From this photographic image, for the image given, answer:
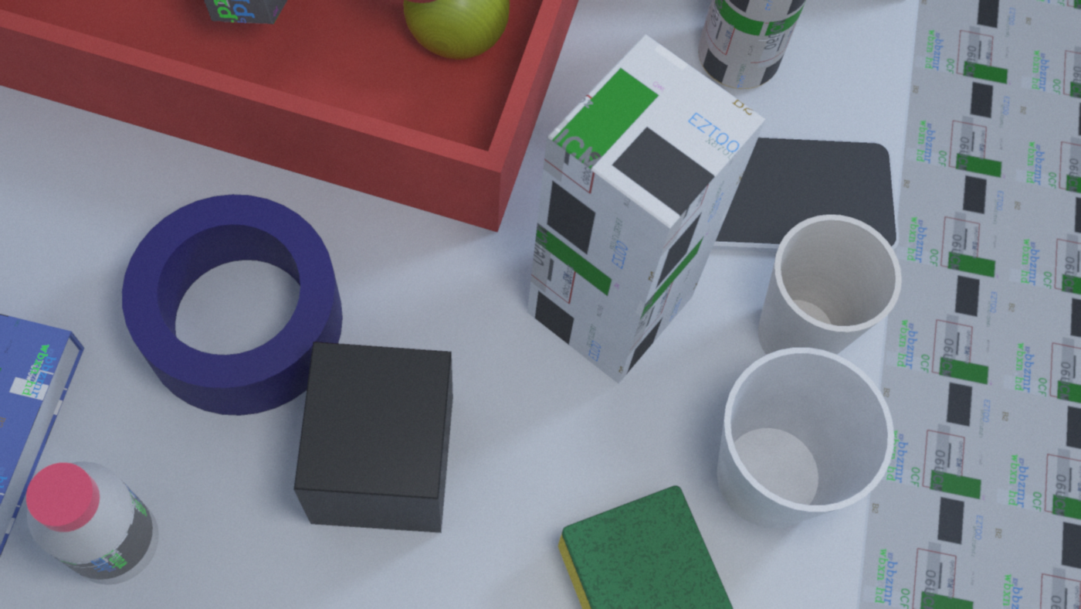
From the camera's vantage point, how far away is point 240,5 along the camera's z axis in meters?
0.740

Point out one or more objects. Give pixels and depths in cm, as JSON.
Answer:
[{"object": "cup", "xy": [828, 285], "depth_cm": 74.0}, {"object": "box", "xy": [375, 437], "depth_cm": 64.3}]

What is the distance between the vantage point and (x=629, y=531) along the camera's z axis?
67.1cm

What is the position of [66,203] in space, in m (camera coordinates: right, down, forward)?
(-0.279, -0.059, 0.766)

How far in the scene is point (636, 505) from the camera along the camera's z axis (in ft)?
2.219

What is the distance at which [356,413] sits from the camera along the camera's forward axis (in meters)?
0.647

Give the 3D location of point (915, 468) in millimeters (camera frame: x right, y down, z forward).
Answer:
(486, 213, 1690)

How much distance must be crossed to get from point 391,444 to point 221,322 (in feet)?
0.522

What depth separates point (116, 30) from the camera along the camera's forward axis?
80.9 centimetres

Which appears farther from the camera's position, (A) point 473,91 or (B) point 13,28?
(A) point 473,91

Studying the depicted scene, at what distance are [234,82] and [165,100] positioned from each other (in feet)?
0.179

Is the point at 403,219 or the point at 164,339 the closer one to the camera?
the point at 164,339

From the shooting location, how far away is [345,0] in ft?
2.711

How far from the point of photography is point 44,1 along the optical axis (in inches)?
32.07

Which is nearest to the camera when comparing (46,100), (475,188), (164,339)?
(164,339)

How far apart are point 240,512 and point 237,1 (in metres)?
0.286

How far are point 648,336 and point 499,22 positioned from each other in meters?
0.214

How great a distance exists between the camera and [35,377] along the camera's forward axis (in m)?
0.697
